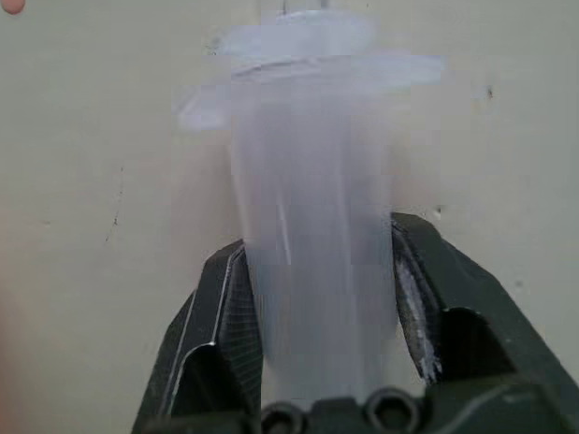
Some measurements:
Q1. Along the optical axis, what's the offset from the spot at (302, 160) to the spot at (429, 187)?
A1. ~2.5 cm

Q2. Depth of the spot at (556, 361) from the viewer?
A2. ~5.9 cm

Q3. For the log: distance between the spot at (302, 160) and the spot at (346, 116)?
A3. ~1.3 cm

